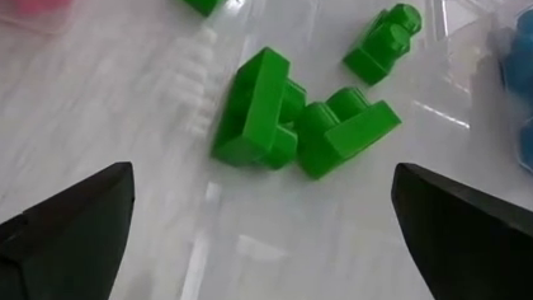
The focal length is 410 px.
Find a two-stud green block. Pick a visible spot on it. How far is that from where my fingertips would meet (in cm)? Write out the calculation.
Where the fingertips would meet: pixel (262, 189), depth ≈ 10.9 cm
Two-stud green block: pixel (382, 43), depth ≈ 29.3 cm
Forward = object depth − fingertip depth = 29.3 − 10.9 = 18.4 cm
Right of the fingertips ≈ 10.4 cm
Down from the fingertips ≈ -7.3 cm
Total distance = √(forward² + right² + down²) = √(18.4² + 10.4² + (-7.3)²) = 22.4 cm
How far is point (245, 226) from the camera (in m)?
0.219
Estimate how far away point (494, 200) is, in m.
0.081
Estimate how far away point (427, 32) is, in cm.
38.3
